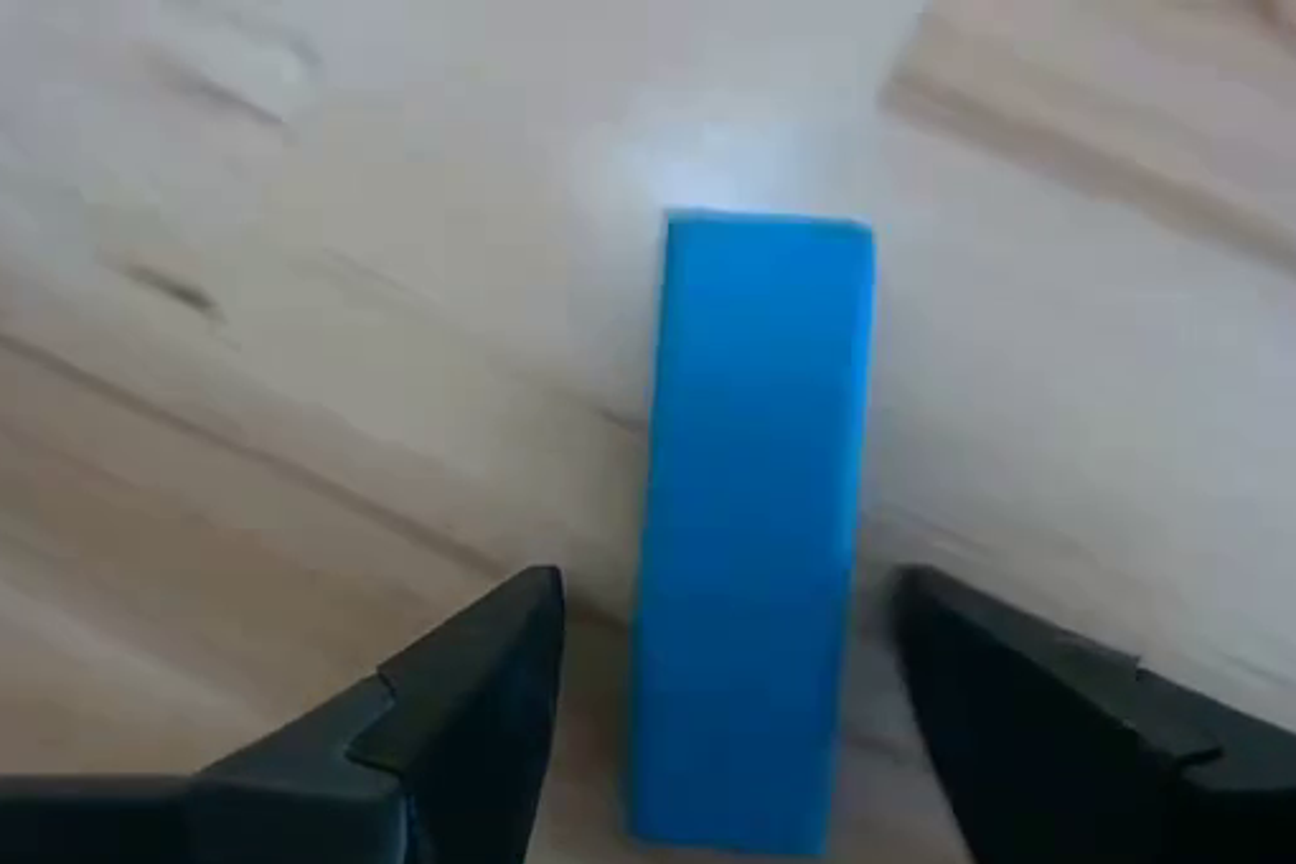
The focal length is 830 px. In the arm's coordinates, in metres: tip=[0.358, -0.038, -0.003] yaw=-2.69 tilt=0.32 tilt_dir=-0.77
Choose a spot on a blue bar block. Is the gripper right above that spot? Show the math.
Blue bar block: pixel (750, 512)
Going straight down, the gripper lands at: (738, 602)
Gap right in the image ≈ 0.002 m
Gap up in the image ≈ 0.013 m
Image right, in the arm's axes = (cos(yaw), sin(yaw)) = (cos(-2.69), sin(-2.69)) = (-0.900, -0.436)
Image up, in the arm's axes = (-sin(yaw), cos(yaw)) = (0.436, -0.900)
Move = gap right × image right + gap up × image up = 0.002 × (-0.900, -0.436) + 0.013 × (0.436, -0.900) = (0.004, -0.013) m
Goal = tip + move = (0.358, -0.038) + (0.004, -0.013) = (0.362, -0.051) m
Length of the move = √(0.004² + (-0.013)²) = 0.014 m
Lined up (within 0.02 m)? 0.014 < 0.02, so yes
